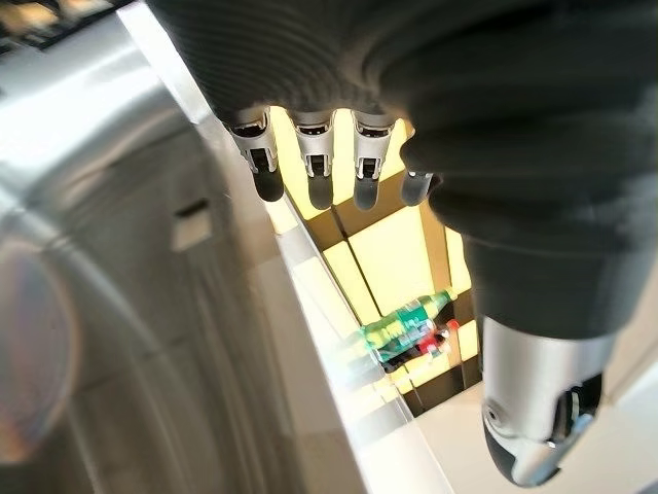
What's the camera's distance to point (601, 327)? It's roughly 2.9 in from the lens.
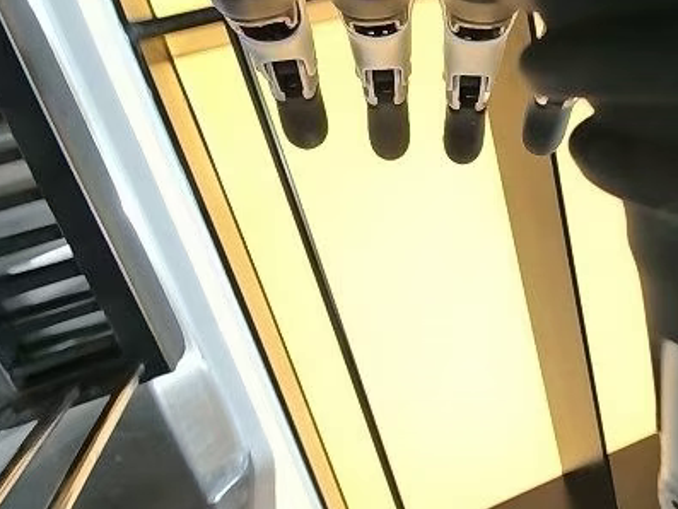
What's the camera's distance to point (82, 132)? It's roughly 11.9 in from the lens.
